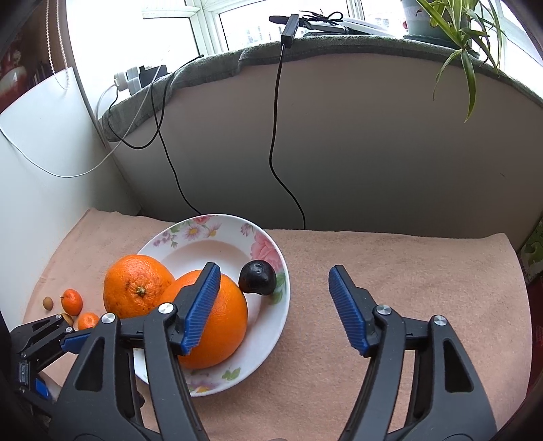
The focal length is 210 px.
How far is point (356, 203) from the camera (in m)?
0.34
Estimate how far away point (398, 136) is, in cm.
24.2
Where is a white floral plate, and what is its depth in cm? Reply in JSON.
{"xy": [229, 241], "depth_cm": 20.3}
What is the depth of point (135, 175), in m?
0.47
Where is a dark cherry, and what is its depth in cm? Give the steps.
Position in the image: (257, 276)
Edge pixels: (240, 274), (276, 279)
Span in pixels = √((276 - 240)² + (279 - 274)²) = 36 px
Real span ≈ 2.6 cm
Distance = focal length × real span / span in pixels = 210 × 2.6 / 36 = 15.2 cm
